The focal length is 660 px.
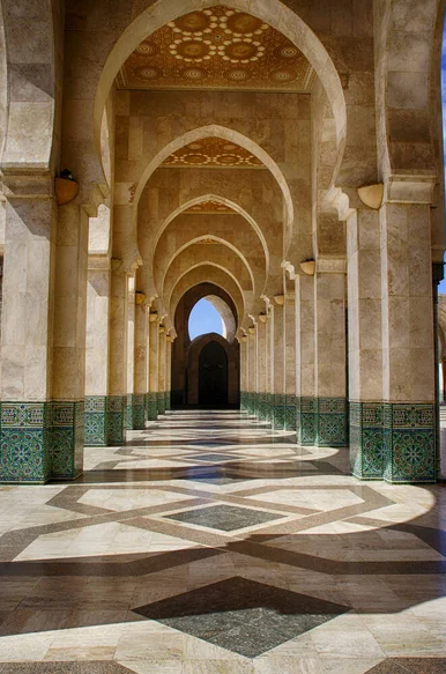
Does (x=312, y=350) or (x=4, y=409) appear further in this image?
(x=312, y=350)

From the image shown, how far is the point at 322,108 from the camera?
28.3 ft

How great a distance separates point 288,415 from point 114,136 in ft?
19.2

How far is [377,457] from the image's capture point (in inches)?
234

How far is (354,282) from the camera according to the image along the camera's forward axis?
625cm

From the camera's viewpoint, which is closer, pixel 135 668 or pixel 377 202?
pixel 135 668

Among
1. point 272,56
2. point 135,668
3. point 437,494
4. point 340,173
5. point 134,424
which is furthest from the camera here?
point 134,424

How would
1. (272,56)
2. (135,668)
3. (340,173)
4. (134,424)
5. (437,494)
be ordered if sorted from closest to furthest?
(135,668), (437,494), (340,173), (272,56), (134,424)

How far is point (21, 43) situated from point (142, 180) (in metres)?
4.18

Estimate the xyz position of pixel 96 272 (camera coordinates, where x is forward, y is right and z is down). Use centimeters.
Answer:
(915, -174, -89)

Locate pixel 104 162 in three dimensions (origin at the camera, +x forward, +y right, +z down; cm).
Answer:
(905, -161, -238)

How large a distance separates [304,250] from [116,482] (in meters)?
4.92

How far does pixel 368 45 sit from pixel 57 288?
3.72 m

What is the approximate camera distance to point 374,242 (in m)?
6.07

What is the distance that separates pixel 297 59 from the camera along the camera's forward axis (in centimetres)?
881

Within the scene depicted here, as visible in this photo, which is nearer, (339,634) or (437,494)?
(339,634)

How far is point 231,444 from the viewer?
31.7ft

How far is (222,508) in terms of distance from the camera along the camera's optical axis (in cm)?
469

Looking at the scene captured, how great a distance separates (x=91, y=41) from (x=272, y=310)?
25.7 ft

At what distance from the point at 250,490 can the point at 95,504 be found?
1324mm

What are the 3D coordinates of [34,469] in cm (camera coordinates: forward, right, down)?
(560, -159, 112)

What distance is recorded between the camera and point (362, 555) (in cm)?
337

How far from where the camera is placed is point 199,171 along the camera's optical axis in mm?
13103
